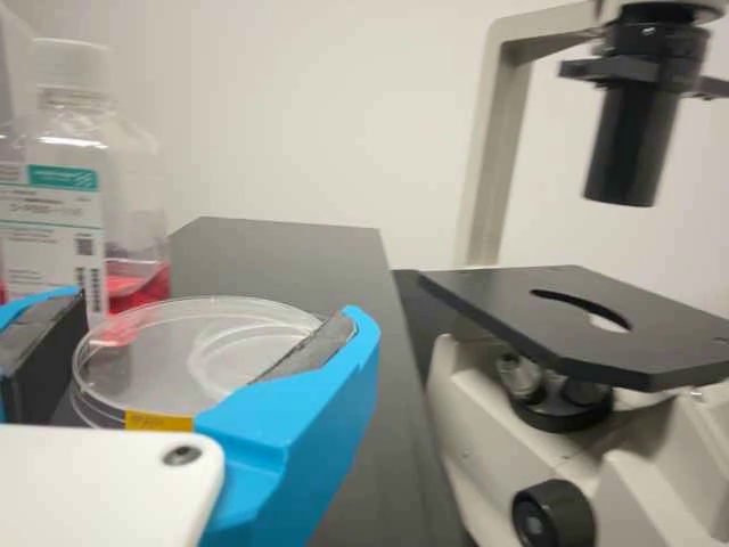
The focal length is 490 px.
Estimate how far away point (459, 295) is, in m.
0.36
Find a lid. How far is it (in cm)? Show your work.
Position in the image: (72, 65)
Opposite edges: (69, 89), (74, 40)
Size in the image = √((74 − 69)² + (89 − 40)²) = 49 px
Actual size ≈ 2.6 cm
Distance = focal length × actual size ÷ size in the image = 490 × 2.6 ÷ 49 = 26.0 cm
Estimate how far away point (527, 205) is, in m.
1.13
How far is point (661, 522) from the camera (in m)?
0.26
